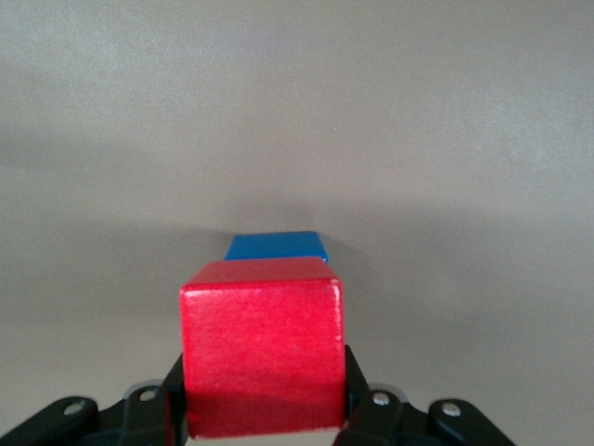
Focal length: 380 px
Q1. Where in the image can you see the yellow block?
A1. There isn't a yellow block in this view.

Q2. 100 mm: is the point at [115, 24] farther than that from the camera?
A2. Yes.

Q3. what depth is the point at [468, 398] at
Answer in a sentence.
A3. Its depth is about 254 mm.

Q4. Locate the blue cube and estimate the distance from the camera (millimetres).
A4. [277, 246], 195 mm

